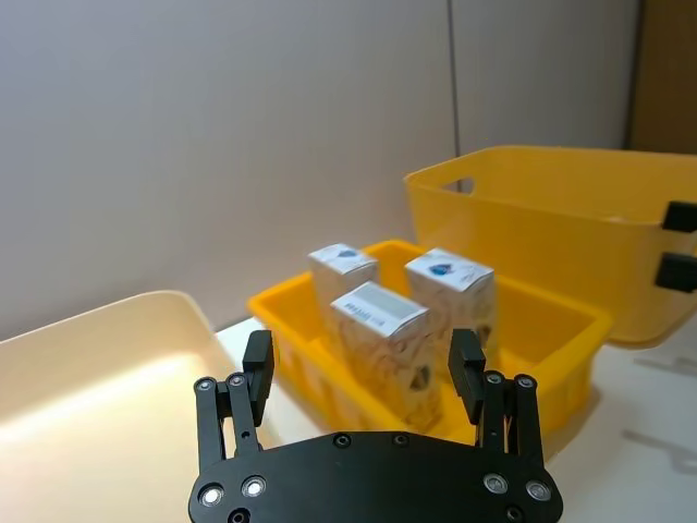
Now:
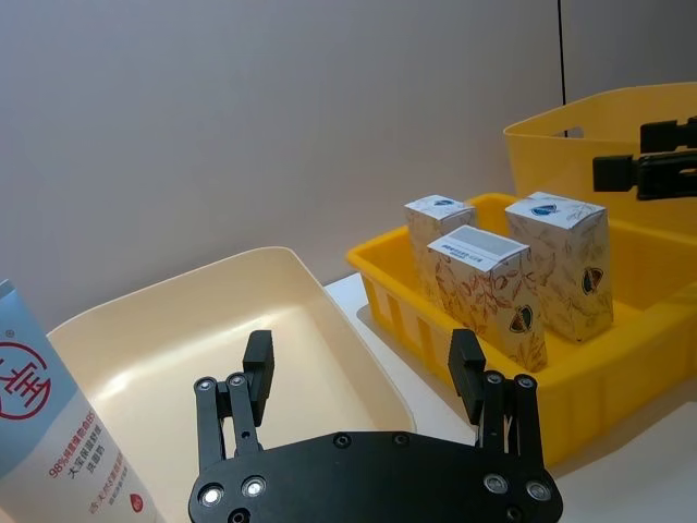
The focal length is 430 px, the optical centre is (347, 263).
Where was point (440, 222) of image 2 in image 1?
[344, 276]
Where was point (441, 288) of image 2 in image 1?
[344, 344]
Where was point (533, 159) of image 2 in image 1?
[431, 210]
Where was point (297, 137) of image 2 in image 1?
[199, 175]
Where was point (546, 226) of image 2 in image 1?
[442, 286]
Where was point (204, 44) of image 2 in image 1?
[94, 69]
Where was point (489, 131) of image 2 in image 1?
[392, 177]
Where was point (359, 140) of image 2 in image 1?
[265, 180]
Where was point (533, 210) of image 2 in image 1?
[431, 269]
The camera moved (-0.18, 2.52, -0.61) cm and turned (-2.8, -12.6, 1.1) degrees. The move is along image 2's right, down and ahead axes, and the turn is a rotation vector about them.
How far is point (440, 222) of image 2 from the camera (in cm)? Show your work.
Match in image 1: (344, 276)
Lens distortion: small
Without the rotation = (344, 276) rotated by (2.8, 12.6, -1.1) degrees = (440, 254)
Parallax in y = 254 − 222 = 32 px
Pixels from centre = 254 − 263 = -9 px
Depth = (focal length × move down − pixels from centre × move ahead) / parallax = (430 × 2.52 − (-9) × (-0.61)) / 32 = (1083.6 − 5.49) / 32 = 1078.11 / 32 = 33.7 cm
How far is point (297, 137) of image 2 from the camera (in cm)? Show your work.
Match in image 1: (199, 175)
Lens distortion: small
Without the rotation = (199, 175) rotated by (2.8, 12.6, -1.1) degrees = (296, 160)
Parallax in y = 160 − 137 = 23 px
Pixels from centre = 160 − 263 = -103 px
Depth = (focal length × move down − pixels from centre × move ahead) / parallax = (430 × 2.52 − (-103) × (-0.61)) / 23 = (1083.6 − 62.83) / 23 = 1020.77 / 23 = 44.4 cm
